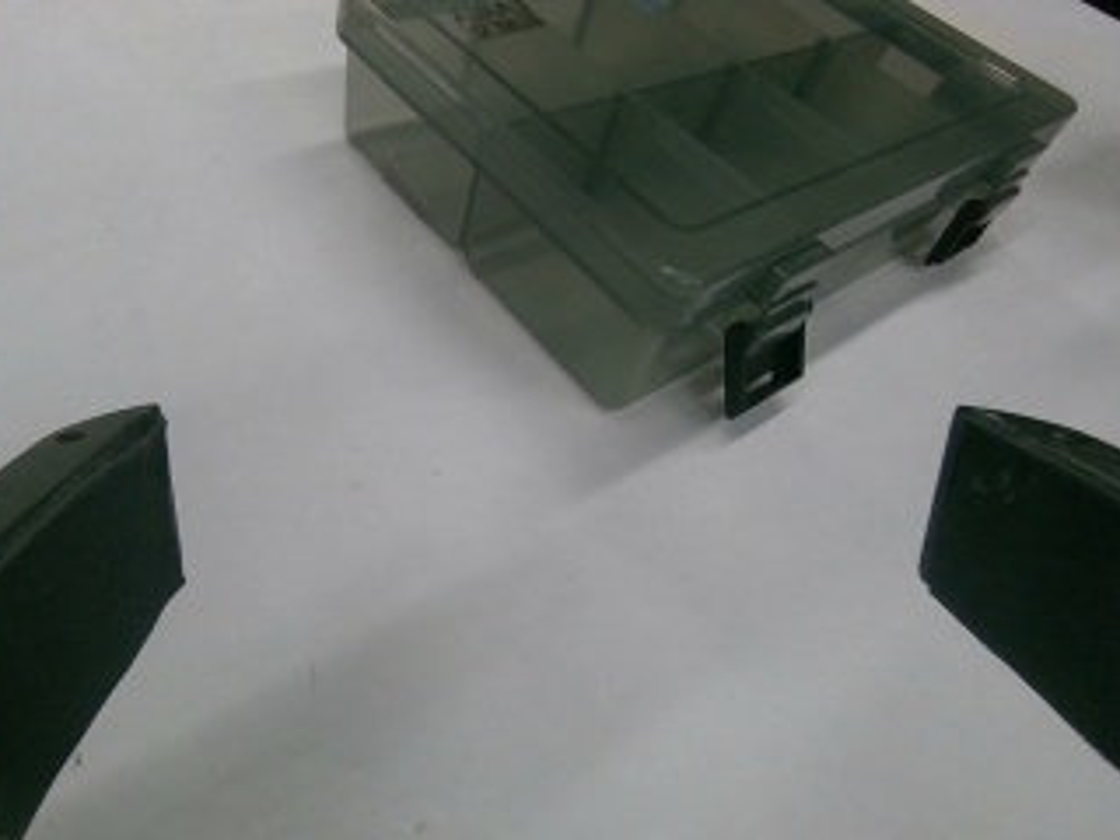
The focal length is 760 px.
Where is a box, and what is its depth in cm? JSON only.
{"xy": [677, 159], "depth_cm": 19.0}
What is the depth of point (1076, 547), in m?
0.073
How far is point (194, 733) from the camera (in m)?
0.129
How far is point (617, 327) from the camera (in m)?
0.172
